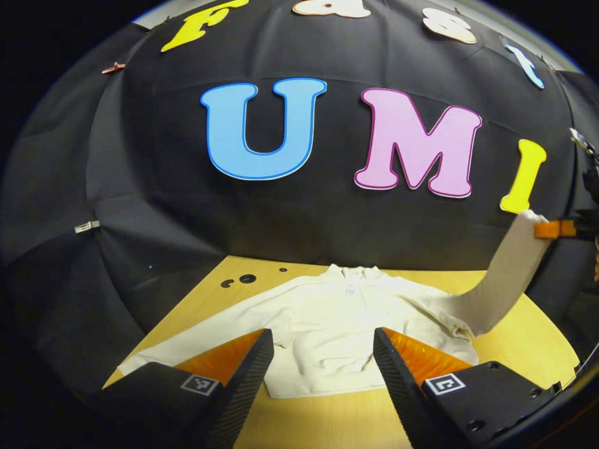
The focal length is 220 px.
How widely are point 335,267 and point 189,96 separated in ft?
2.57

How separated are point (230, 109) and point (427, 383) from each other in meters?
0.65

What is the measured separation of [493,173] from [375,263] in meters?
0.51

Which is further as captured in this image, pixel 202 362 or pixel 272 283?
pixel 272 283

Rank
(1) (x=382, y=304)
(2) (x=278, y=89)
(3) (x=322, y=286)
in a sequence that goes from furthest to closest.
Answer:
(3) (x=322, y=286), (1) (x=382, y=304), (2) (x=278, y=89)

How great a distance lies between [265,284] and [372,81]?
710mm

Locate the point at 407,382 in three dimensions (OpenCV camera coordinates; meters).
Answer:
(0.047, 0.082, 0.066)

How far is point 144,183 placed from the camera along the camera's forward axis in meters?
0.63

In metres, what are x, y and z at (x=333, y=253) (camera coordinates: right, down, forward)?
(0.109, 0.106, 0.690)

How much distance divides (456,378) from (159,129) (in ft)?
2.74

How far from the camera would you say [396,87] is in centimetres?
41.0

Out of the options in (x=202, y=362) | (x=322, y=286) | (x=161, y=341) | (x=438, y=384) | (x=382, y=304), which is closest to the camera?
(x=438, y=384)

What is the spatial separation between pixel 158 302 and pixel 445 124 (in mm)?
1161

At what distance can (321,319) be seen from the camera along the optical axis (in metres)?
0.48

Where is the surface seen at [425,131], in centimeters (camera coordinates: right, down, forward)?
(31.0, -27.5, 44.3)

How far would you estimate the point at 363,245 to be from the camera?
64.7 cm

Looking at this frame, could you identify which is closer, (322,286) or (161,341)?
(161,341)

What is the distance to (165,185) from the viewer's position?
0.64 metres

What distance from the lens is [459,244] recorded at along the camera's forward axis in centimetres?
57.7

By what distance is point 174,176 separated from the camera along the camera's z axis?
618 millimetres

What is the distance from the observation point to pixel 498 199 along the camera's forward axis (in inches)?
18.50

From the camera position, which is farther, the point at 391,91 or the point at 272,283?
the point at 272,283

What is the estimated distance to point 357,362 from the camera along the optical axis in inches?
13.20
